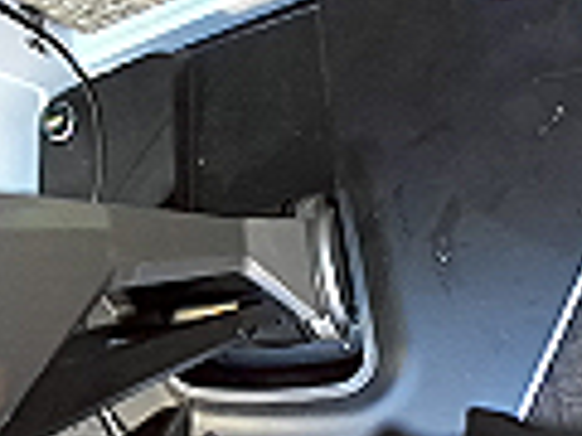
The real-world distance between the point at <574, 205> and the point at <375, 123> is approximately 7 in.
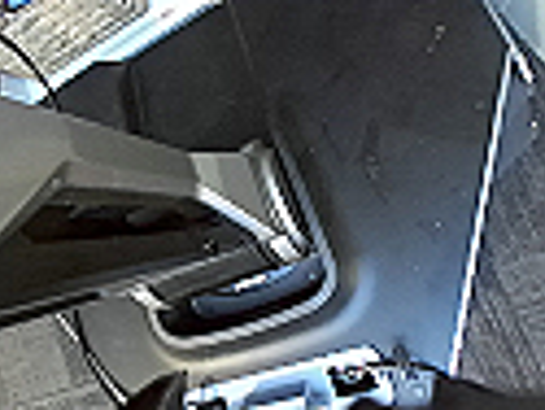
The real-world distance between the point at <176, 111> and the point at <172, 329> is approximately 11 in.
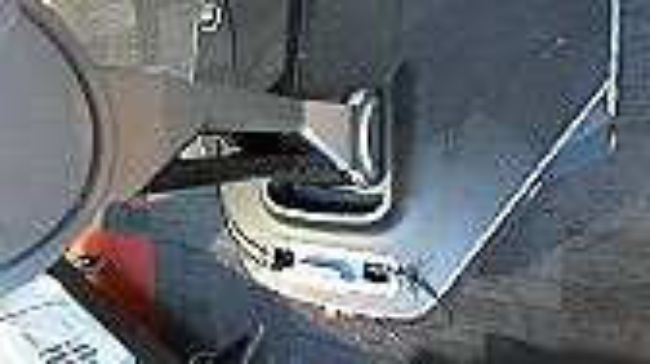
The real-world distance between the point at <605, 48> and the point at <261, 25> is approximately 19 in.
